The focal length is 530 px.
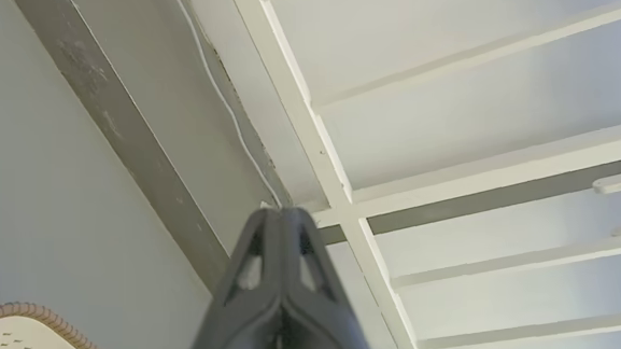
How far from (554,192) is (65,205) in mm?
911

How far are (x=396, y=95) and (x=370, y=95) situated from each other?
276 mm

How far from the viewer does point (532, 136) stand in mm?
1099

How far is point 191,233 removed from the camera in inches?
32.50

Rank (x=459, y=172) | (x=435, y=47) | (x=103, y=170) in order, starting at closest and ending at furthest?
(x=103, y=170)
(x=459, y=172)
(x=435, y=47)

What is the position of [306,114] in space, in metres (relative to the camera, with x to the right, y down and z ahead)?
(-0.008, -0.095, 0.836)

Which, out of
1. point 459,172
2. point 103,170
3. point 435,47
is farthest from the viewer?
point 435,47

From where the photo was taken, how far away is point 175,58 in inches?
33.54

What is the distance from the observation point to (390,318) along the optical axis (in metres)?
1.054

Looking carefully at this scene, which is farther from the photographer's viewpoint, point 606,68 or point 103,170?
point 606,68

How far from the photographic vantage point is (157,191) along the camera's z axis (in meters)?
0.786

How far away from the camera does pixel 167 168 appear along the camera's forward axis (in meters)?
0.763

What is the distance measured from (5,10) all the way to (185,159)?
1.030ft

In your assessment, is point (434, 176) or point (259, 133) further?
point (259, 133)

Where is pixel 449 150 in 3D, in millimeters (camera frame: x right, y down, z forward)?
(289, -51, 1142)

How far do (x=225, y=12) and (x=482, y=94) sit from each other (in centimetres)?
52.5

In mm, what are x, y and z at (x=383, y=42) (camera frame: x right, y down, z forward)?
(137, -252, 1030)

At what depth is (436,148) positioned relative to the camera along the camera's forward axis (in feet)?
3.750

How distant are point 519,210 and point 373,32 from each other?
0.482m

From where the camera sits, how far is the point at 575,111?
1060 mm

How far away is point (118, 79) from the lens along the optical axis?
0.692 m

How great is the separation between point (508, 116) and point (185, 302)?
0.719m
